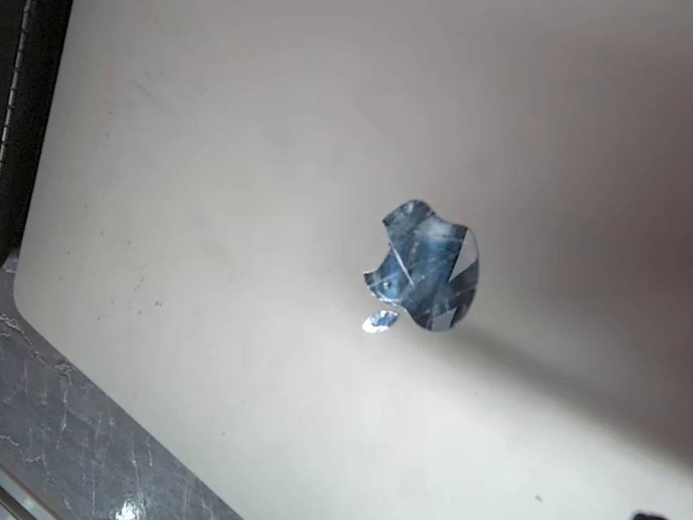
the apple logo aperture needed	26 millimetres
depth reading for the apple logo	142 millimetres
